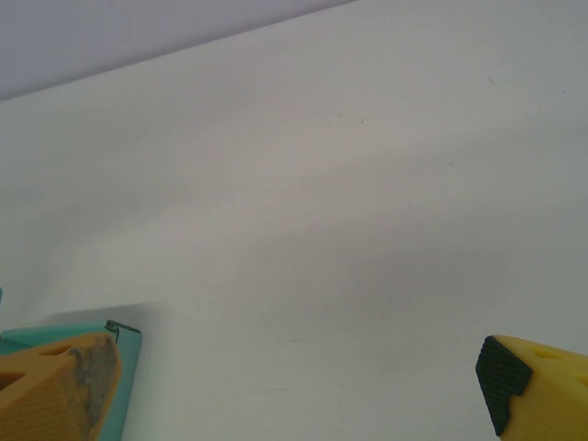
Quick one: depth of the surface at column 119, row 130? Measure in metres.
Roughly 0.477 m from the viewpoint.
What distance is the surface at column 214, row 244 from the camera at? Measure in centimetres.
The camera is 33.6 cm from the surface at column 214, row 244.
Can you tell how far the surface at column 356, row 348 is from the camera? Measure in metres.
The depth is 0.256 m.
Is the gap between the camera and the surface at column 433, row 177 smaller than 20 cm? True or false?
false
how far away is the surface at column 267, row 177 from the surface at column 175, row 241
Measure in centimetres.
Around 11.0 cm, point to point.
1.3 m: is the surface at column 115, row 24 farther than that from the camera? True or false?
false
